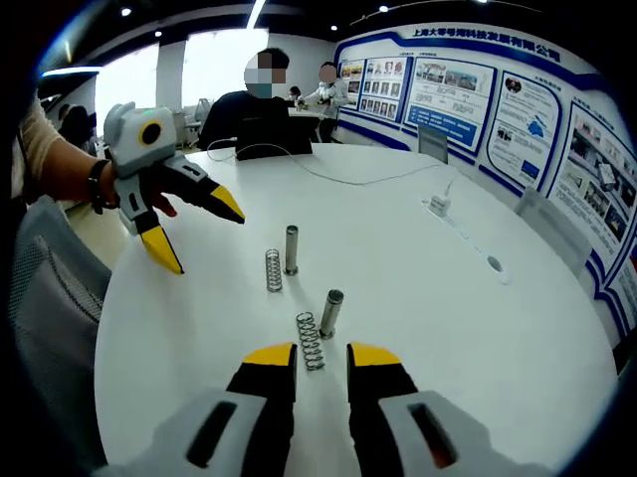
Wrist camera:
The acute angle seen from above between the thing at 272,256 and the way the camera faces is 14°.
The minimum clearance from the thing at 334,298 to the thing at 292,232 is 3 inches.
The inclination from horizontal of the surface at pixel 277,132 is 69°.
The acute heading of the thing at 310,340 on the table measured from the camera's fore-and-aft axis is 16°.
